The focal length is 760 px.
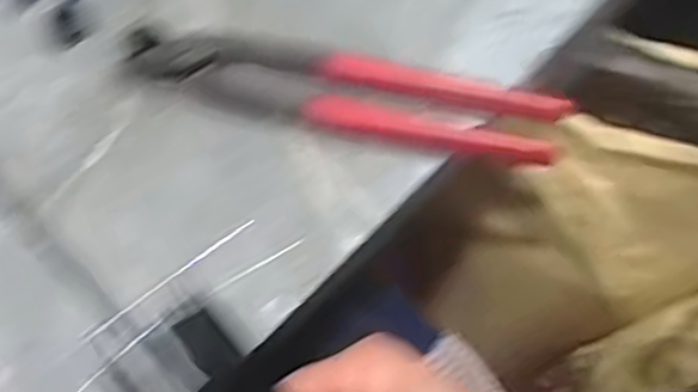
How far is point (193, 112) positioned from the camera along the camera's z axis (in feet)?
1.137

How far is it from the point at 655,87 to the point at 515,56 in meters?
0.246

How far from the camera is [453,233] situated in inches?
25.21

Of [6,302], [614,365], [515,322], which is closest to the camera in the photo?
[6,302]

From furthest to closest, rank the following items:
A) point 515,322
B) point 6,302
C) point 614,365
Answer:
point 515,322 → point 614,365 → point 6,302

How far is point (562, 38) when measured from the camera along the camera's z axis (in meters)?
0.385

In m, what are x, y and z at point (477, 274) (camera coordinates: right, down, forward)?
(0.107, 0.068, 0.663)

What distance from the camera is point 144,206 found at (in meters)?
0.331

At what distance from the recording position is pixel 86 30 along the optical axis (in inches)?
14.06

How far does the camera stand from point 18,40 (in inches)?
13.93

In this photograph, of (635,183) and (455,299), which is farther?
(455,299)

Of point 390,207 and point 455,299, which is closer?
point 390,207

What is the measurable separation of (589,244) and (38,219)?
41.3 cm

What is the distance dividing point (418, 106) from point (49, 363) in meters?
0.198

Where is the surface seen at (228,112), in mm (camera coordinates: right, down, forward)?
(-56, -38, 348)

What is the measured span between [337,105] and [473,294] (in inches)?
14.74

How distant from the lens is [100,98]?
347 millimetres

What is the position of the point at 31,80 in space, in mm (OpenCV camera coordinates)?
(-152, -55, 349)

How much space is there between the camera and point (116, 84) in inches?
13.76

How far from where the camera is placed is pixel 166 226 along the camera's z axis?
328 mm

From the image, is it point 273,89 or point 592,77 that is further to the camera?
point 592,77

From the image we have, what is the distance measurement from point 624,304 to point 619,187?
10.4 cm
